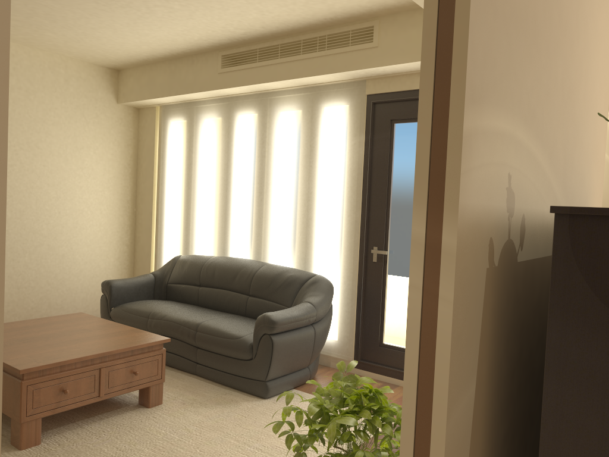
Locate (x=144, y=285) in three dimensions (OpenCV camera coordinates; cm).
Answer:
(-166, 59, 549)

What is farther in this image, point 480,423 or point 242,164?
point 242,164

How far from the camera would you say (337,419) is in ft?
4.99

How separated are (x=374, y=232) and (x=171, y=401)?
84.1 inches

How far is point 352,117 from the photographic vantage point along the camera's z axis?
4.68 m

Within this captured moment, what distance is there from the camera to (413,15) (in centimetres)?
402

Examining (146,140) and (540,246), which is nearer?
(540,246)

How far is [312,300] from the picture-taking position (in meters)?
4.40

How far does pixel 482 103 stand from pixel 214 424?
9.61 ft

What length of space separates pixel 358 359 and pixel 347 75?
8.12 feet

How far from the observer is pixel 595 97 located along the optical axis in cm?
240

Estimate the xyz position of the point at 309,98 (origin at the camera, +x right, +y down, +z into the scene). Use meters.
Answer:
(0.05, -1.22, 4.97)

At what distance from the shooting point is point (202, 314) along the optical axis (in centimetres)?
468

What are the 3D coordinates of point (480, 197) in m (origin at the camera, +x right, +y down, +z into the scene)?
(0.42, -0.08, 1.27)

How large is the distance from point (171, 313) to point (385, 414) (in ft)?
11.2

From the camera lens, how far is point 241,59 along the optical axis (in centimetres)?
511

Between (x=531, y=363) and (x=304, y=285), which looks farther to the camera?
(x=304, y=285)

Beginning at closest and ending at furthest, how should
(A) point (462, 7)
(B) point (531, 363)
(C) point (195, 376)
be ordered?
(A) point (462, 7)
(B) point (531, 363)
(C) point (195, 376)

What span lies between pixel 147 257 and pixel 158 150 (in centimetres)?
133

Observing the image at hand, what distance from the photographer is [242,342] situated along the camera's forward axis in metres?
4.09

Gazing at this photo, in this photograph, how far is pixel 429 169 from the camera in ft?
3.97

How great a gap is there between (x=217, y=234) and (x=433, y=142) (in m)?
4.70

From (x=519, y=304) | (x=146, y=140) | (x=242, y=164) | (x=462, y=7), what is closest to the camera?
(x=462, y=7)
